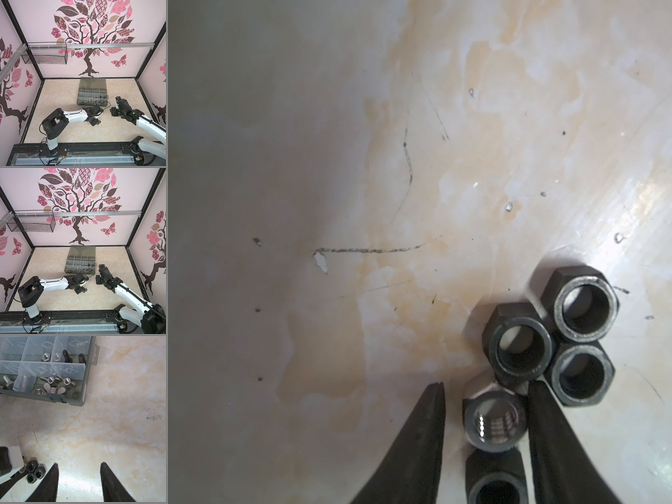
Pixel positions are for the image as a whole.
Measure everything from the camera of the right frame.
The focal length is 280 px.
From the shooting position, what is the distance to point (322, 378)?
110mm

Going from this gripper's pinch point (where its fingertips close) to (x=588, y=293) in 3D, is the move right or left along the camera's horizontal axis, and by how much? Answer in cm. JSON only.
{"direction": "right", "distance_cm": 3.8}

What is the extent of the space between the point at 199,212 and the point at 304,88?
51 mm

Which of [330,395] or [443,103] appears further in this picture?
[330,395]

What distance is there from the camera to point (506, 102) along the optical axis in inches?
3.37

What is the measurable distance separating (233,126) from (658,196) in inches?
5.53

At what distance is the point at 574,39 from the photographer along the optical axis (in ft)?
0.26

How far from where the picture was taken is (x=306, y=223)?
0.10m

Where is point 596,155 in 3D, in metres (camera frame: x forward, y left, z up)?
(0.082, -0.059, 0.030)

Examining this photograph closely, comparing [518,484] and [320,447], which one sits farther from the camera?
[320,447]

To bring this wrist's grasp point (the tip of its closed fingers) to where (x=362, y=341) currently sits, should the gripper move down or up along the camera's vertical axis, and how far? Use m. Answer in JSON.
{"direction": "up", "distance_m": 0.018}

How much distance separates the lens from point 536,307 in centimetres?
9.2

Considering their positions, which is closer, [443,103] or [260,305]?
[443,103]

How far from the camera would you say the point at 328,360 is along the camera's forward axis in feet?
0.36

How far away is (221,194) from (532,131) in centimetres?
10.2

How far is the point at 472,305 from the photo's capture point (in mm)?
97

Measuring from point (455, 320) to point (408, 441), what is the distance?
0.04m

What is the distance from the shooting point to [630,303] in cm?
8.7

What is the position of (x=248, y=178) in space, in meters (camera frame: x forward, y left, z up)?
(0.104, 0.053, 0.023)

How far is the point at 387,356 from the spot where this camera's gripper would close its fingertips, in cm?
3.5

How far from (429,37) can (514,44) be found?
0.03 m

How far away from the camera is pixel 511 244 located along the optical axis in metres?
0.09

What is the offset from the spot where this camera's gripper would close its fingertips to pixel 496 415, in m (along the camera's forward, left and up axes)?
(0.000, -0.006, -0.005)

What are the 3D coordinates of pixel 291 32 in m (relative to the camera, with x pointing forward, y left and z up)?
(0.095, 0.038, 0.063)

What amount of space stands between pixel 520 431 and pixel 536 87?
10.6cm
